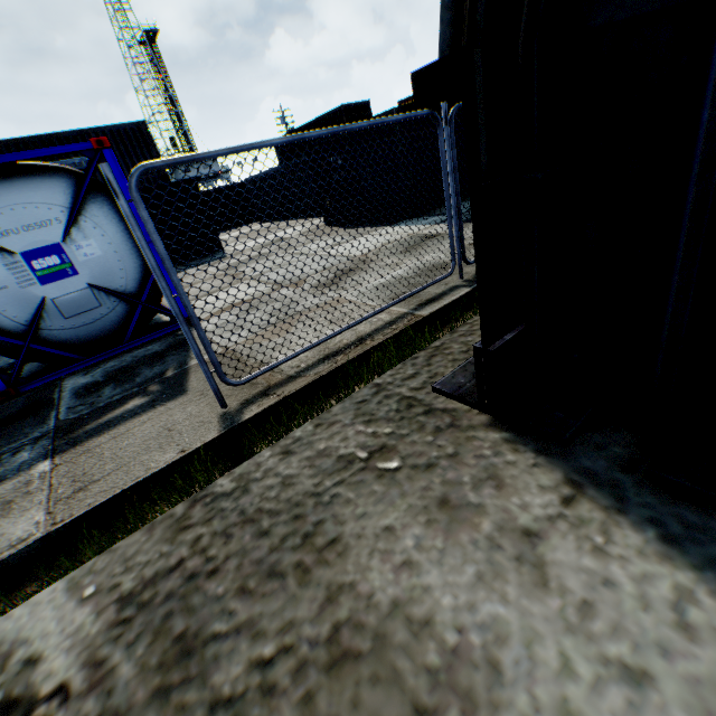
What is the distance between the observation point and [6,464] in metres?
3.63

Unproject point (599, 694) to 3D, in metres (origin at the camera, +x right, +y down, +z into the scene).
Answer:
(0.60, 0.84, 0.90)

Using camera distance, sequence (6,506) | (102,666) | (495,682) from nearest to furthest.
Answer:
(495,682) → (102,666) → (6,506)

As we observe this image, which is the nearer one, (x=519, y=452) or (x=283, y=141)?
(x=519, y=452)

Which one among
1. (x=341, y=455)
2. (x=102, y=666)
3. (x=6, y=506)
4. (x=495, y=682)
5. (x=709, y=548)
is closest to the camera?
(x=495, y=682)

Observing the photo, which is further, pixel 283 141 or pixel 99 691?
pixel 283 141

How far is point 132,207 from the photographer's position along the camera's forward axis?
18.8 ft

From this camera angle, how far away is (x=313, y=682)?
3.45ft

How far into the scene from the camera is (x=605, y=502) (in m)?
1.32

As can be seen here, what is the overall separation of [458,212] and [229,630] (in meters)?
5.09

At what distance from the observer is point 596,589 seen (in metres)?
1.09

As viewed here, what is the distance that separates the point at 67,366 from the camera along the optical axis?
577 cm

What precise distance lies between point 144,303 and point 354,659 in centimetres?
652

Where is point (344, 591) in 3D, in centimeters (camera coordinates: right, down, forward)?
(-5, 82, 126)

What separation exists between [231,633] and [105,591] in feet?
2.18

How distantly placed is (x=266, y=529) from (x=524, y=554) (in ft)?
3.38

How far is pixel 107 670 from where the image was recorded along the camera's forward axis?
3.98 feet

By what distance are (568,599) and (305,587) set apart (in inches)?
34.0

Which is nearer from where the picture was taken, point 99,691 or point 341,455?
point 99,691

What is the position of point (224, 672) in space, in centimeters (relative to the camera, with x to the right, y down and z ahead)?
(-42, 99, 113)

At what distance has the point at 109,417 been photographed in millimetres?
4016

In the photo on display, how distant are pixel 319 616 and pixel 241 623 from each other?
28 centimetres

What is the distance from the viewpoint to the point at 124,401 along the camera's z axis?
170 inches
